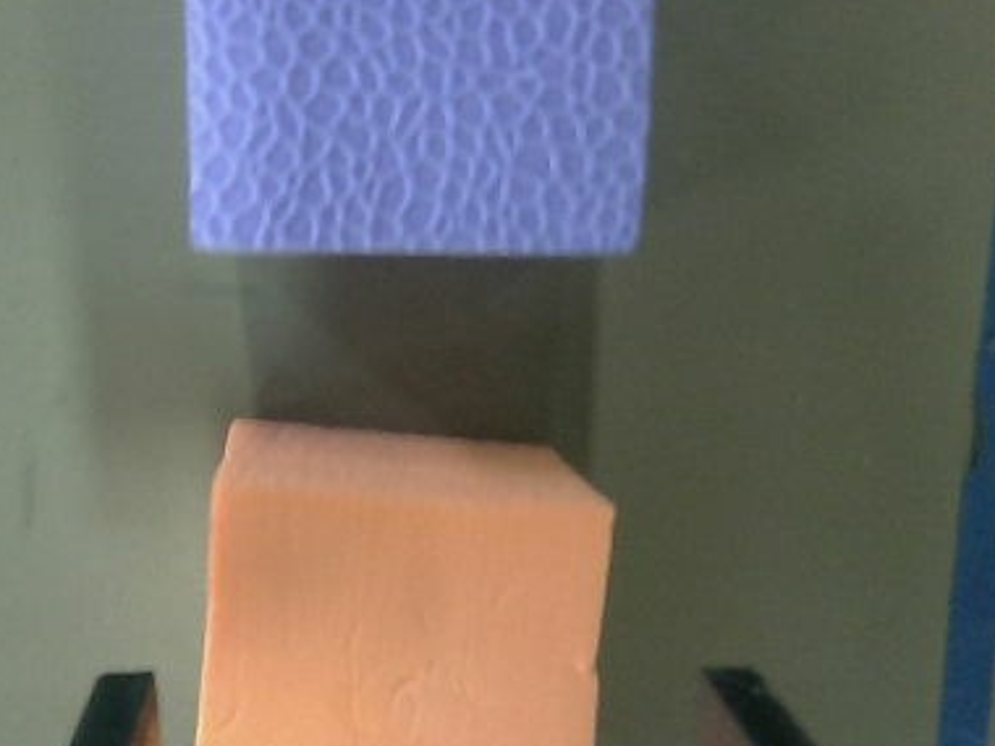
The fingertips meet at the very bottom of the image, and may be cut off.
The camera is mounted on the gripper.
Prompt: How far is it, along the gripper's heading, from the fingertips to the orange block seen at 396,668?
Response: Something like 2.4 cm.

